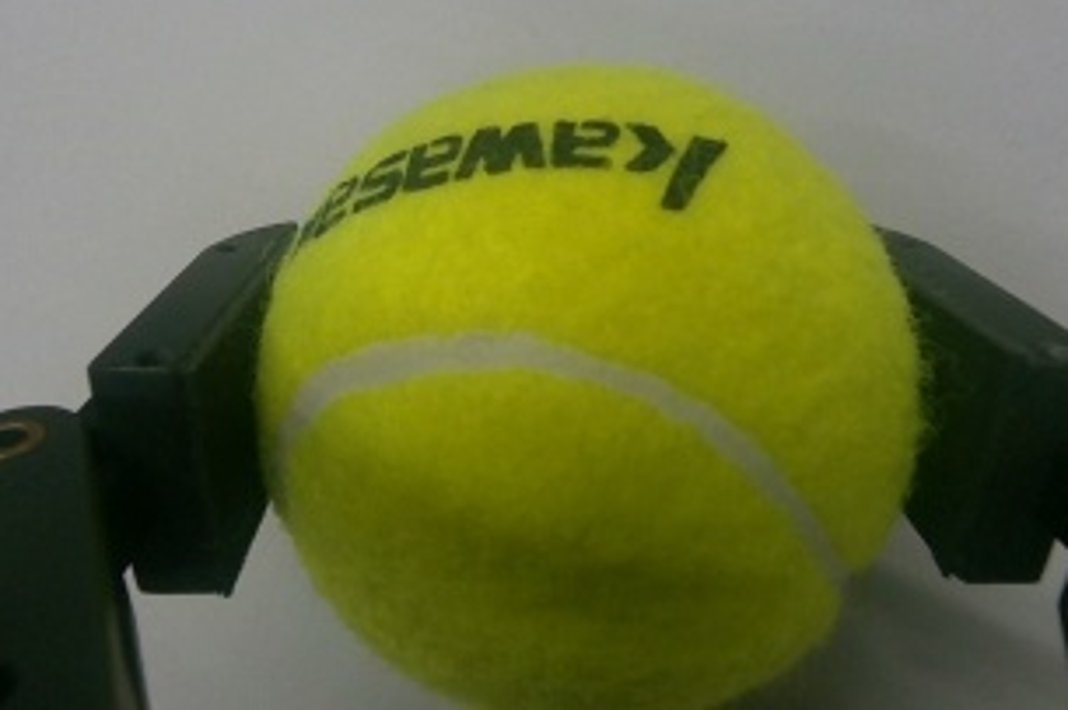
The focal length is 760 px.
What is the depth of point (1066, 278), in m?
0.113
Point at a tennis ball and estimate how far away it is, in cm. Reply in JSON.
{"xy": [586, 396], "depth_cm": 5.8}
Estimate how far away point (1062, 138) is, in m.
0.121
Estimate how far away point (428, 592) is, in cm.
6.5
